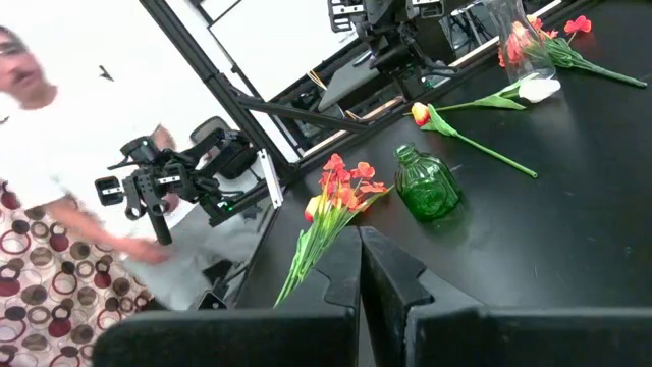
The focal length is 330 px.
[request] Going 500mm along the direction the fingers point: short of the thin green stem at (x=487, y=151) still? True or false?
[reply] False.
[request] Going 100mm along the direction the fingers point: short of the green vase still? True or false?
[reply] True.
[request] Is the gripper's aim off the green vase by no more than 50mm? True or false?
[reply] False.
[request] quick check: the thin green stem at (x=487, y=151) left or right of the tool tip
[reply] Right.
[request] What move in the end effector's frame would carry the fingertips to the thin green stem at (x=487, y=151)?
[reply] Right: 185mm; down: 53mm; forward: 310mm.
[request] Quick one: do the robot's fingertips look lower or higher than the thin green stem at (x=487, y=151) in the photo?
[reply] Lower.
